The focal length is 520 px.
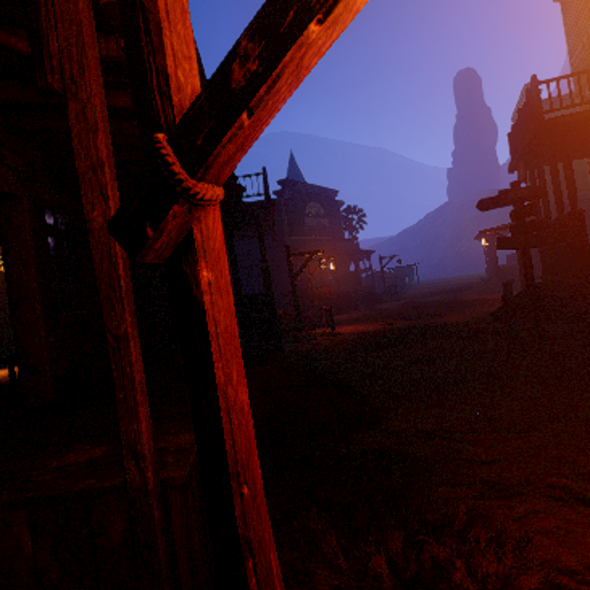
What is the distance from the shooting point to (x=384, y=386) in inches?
347

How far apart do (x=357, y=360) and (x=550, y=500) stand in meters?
7.86

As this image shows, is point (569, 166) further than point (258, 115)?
Yes

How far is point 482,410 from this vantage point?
21.7ft

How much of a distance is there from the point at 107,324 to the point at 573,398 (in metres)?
6.08

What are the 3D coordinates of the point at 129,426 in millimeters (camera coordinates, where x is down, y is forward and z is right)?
(624, 2459, -798)

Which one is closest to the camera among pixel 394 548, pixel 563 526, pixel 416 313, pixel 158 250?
pixel 158 250

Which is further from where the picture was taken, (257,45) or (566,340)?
(566,340)

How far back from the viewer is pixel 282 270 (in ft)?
111

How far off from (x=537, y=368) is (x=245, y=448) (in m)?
8.10

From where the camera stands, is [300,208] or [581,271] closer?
[581,271]

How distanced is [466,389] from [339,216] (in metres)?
35.0

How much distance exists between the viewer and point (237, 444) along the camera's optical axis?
138 centimetres

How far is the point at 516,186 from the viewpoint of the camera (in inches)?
437

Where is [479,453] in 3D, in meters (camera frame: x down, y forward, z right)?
(1.53, 5.19, 1.78)

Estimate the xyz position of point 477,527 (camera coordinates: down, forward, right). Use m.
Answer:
(1.27, 2.93, 0.99)

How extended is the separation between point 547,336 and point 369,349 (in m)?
4.02

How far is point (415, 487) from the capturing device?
4.62m

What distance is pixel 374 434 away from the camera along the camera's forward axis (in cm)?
624

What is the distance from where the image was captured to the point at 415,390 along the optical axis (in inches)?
321

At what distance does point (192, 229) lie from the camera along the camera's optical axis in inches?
53.2

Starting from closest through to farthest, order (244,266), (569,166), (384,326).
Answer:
1. (569,166)
2. (384,326)
3. (244,266)

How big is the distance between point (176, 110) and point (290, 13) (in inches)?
15.8
